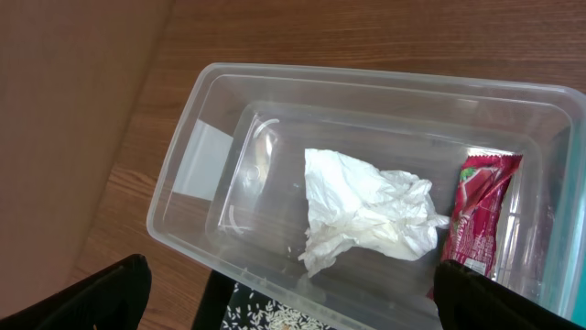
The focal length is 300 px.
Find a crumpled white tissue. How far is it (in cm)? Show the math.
Position in the image: (367, 213)
Edge pixels: (308, 212), (448, 222)
Size in pixels = √((448 - 308)² + (222 - 212)²) = 140 px
True size ≈ 12.2 cm
Distance = focal length · true size / size in pixels = 300 · 12.2 / 140 = 26.1 cm
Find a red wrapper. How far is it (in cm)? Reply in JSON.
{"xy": [475, 215], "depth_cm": 24.9}
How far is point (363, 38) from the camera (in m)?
0.365
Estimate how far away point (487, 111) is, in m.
0.221
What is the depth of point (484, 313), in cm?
7.2
